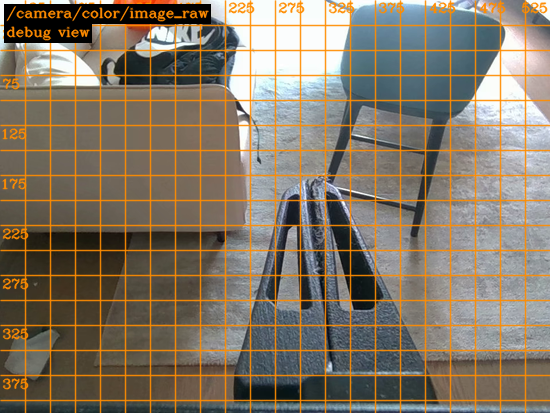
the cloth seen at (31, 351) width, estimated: 0.11 metres.
